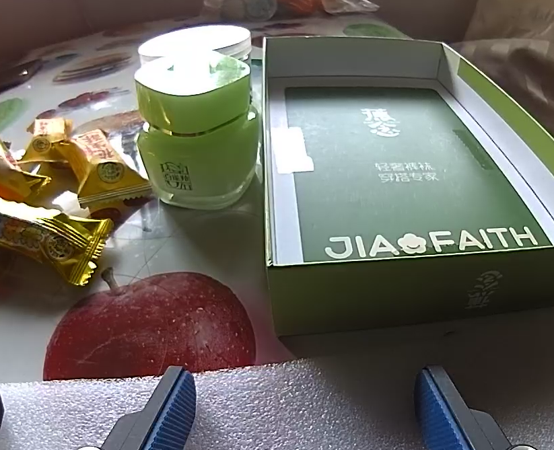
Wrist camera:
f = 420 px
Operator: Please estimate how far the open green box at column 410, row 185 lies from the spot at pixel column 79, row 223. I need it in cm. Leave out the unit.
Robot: 16.3
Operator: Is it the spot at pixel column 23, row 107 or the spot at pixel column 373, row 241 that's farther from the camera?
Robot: spot at pixel column 23, row 107
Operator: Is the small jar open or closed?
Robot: Closed
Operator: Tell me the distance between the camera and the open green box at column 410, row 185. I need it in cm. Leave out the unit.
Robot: 20.5
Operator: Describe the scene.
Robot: A shallow box with JIAOFAITH-style lettering sits on a table covered with a fruit-patterned cloth, next to a small cosmetic-style jar. Several wrapped candies lie on the left, and a large apple is printed on the cover in front. Two gripper fingers with ribbed pads show at the bottom edge, over a whitish foam-like strip.
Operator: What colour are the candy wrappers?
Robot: Mostly gold-yellow, with some red
